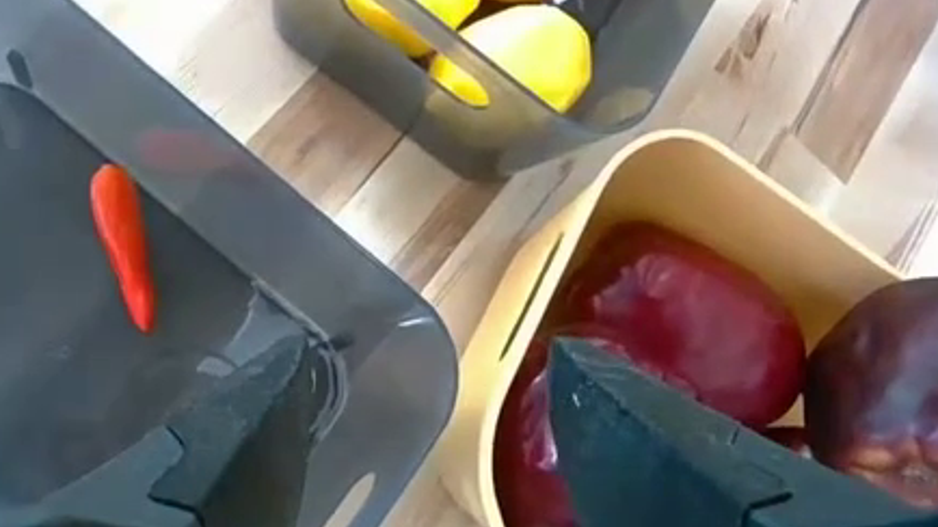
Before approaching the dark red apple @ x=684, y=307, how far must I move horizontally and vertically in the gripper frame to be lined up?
It's 3.6 in right and 1.6 in down in the gripper's frame.
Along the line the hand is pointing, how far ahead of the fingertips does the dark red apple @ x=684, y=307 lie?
About 4.5 in, forward only.
